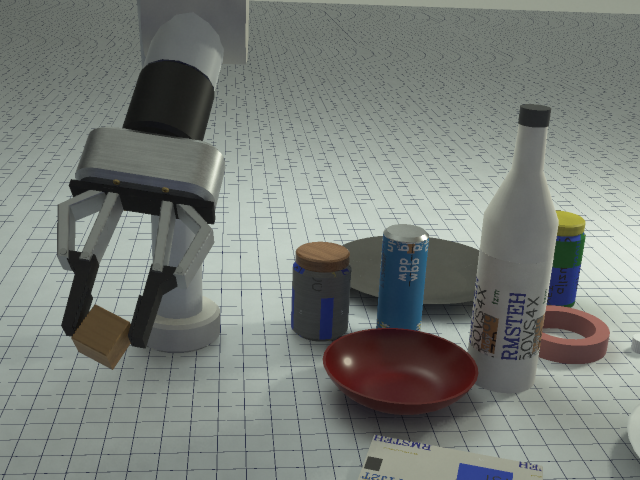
Measured from the camera, the bottle seen at (515, 265) is 851 mm away.
The real-world distance between the bottle seen at (515, 265) and the jar seen at (320, 291) is approximately 230 mm.
Relative to the camera, the jar seen at (320, 291) sits at a depth of 966 mm.
The spot at pixel (158, 63) is at a depth of 615 mm.
